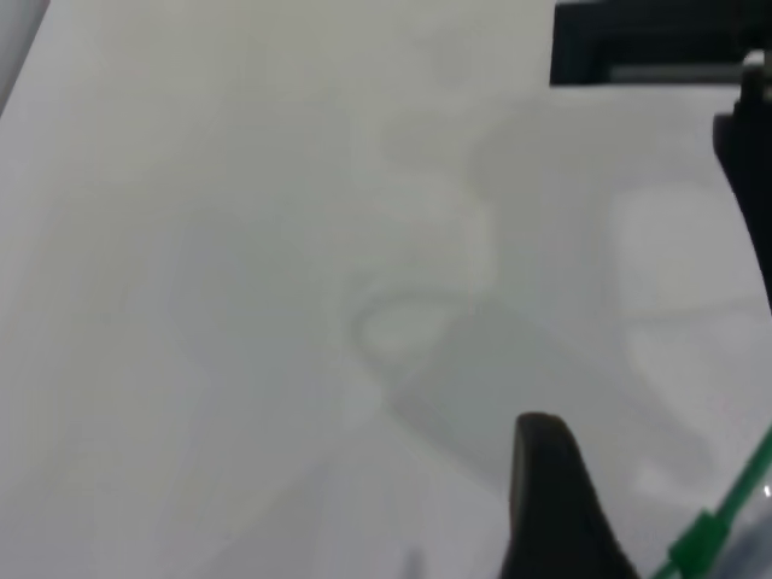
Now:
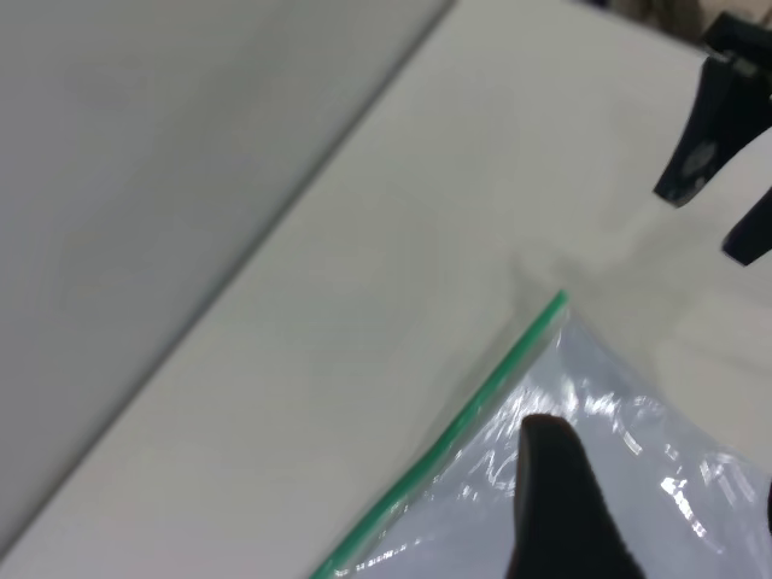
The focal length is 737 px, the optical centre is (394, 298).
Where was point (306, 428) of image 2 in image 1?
[56, 556]
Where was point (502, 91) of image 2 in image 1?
out of view
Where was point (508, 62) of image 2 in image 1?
out of view
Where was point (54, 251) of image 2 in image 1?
out of view
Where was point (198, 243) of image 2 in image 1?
out of view
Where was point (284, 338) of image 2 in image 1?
out of view
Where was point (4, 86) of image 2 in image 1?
out of view
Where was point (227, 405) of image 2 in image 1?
out of view
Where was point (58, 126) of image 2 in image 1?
out of view
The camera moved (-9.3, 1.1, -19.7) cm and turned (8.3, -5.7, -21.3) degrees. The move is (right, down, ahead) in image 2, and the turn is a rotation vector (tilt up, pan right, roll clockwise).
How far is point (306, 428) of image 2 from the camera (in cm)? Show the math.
Same point in image 1: (56, 556)
Lens distortion: small
Without the rotation = (56, 556) rotated by (-8.3, 5.7, 21.3) degrees = (37, 534)
Shift in x = 37 - 306 = -269 px
Pixels from centre = 37 - 394 = -357 px
Depth = (focal length * move right - pixels from centre * move ahead) / shift = (737 * (-9.3) - (-357) * (-19.7)) / (-269) = (-6854.1 - 7032.9) / (-269) = -13887 / (-269) = 51.6 cm
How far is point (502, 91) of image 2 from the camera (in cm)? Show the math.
Same point in image 1: out of view, so can't triangulate
Estimated depth: about 65.9 cm
